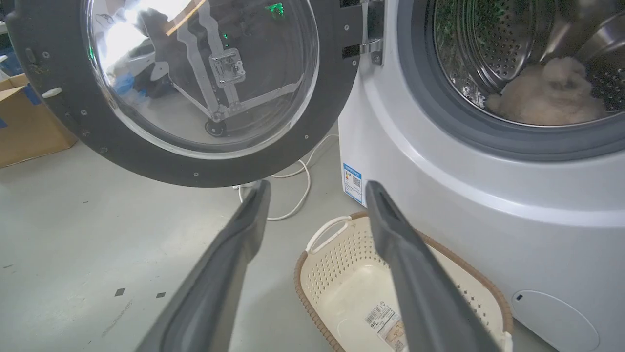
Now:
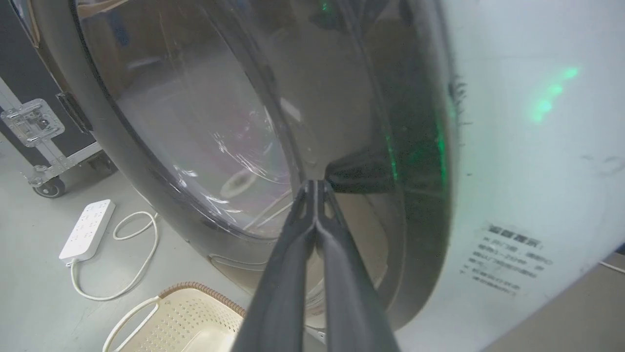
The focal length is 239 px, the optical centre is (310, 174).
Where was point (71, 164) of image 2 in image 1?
[243, 109]
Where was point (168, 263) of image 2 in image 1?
[322, 203]
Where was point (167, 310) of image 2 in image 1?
[350, 233]
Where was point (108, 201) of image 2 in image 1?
hidden
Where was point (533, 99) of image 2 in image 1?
out of view
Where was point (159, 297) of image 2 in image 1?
[351, 217]
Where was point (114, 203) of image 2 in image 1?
hidden
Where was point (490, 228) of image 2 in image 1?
out of view
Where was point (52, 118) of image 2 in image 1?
[241, 66]
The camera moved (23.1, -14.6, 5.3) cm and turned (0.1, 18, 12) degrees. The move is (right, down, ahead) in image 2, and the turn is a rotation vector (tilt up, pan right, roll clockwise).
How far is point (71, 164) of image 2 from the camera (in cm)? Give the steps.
In image 1: (243, 109)
Lens distortion: too large to triangulate
Estimated depth ≈ 85.8 cm
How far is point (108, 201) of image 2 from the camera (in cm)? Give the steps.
In image 1: hidden, so can't triangulate
Estimated depth ≈ 86.4 cm
